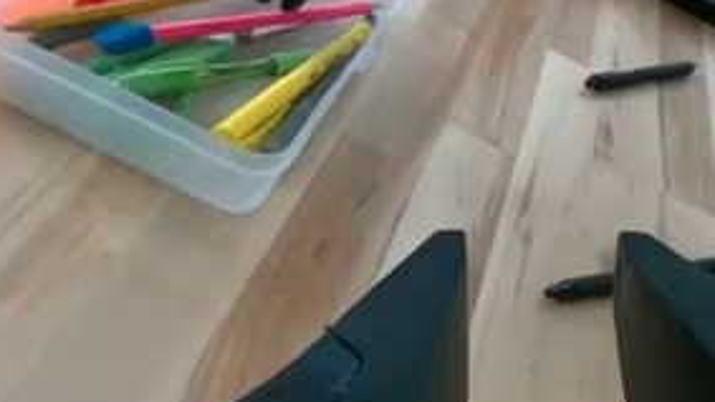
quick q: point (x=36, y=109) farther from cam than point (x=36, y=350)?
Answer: Yes.
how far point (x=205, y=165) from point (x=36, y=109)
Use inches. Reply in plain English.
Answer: Estimated: 2.8 inches.
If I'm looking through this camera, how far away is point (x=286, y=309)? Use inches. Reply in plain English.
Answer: Roughly 12.5 inches from the viewpoint.
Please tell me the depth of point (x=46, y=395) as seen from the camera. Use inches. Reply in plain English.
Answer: The camera is 10.5 inches from point (x=46, y=395).
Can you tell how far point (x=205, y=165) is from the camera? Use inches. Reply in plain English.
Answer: I'd say 12.6 inches.
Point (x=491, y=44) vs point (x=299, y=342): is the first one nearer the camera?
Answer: No.
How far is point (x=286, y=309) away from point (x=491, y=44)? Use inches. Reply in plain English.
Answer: It comes to 10.9 inches.
